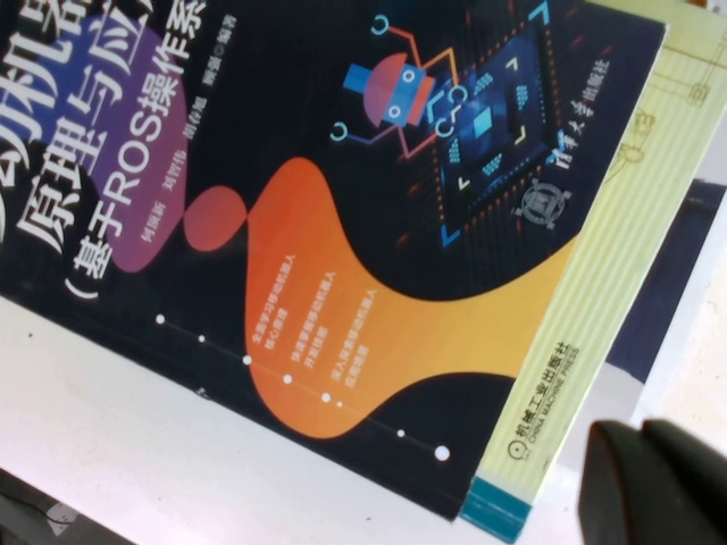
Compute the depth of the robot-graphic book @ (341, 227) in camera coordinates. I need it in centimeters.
Its depth is about 24.1 centimeters.
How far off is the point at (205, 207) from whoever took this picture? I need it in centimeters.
Estimated at 25.4 centimeters.
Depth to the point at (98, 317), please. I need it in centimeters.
Depth: 26.5 centimeters.
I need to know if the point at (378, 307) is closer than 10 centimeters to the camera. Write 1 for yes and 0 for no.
0
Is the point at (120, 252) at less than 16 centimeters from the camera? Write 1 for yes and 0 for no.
0
